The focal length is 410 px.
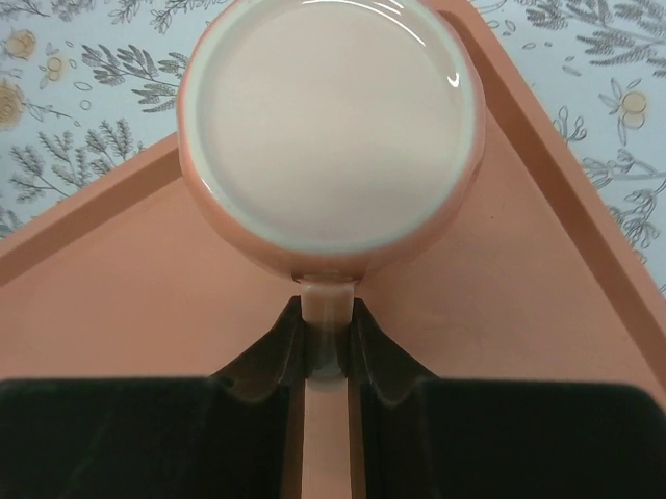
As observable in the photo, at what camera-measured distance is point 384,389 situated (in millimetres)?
69

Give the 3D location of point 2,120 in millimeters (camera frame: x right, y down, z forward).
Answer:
(-196, -79, 240)

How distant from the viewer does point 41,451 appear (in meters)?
0.030

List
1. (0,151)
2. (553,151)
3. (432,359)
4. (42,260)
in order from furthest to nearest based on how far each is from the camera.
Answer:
(0,151), (42,260), (432,359), (553,151)

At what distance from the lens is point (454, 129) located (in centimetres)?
9.8

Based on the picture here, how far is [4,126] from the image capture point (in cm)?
23.9

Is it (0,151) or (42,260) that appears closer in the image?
(42,260)

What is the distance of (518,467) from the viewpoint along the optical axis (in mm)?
30

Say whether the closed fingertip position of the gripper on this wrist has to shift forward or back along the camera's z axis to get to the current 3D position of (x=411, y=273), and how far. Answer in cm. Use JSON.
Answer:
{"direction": "forward", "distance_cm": 4.2}

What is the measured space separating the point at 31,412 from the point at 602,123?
0.783 feet

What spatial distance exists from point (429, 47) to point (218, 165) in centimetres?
5.9

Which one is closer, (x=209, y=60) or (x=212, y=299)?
(x=209, y=60)

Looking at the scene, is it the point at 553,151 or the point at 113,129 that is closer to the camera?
the point at 553,151

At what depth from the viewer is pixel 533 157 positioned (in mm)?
174

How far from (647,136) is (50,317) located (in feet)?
1.034

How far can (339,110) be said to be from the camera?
0.322 ft

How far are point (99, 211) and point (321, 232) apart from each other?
15.8 centimetres

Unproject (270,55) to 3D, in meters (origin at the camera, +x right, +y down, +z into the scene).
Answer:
(-0.015, -0.049, 0.099)

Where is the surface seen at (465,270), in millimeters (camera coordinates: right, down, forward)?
(61, 8, 188)

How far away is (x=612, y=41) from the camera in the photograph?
7.76 inches

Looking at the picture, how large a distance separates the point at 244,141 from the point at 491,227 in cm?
13.0

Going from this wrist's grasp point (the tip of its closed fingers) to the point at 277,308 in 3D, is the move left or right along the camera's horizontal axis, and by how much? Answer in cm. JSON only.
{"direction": "left", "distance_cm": 2.6}

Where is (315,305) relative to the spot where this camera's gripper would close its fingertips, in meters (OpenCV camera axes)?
(-0.003, -0.005, -0.038)

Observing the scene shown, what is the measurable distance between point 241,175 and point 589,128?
0.601 feet

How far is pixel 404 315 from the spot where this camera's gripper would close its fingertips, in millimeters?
55

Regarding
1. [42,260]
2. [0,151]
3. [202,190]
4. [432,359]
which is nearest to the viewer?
[202,190]

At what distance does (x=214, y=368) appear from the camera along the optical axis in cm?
20.3
